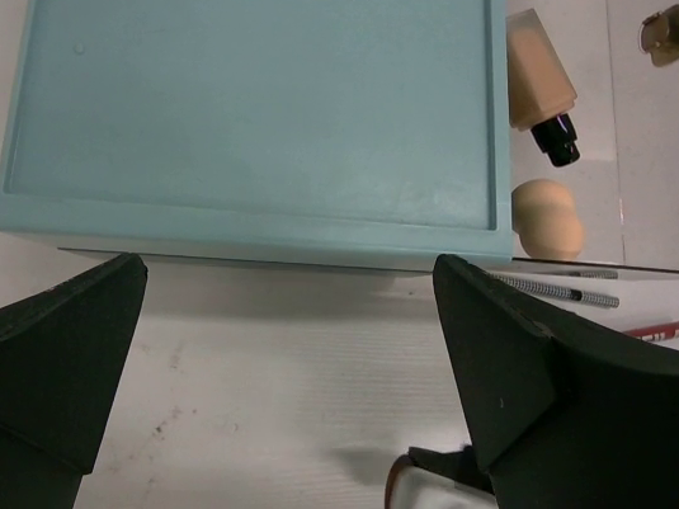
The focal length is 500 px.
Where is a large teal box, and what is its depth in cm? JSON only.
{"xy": [265, 80], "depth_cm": 23.3}
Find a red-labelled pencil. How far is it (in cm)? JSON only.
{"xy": [674, 330], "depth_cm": 40.8}
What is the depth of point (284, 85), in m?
0.234
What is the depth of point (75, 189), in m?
0.210
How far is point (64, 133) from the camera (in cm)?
21.3
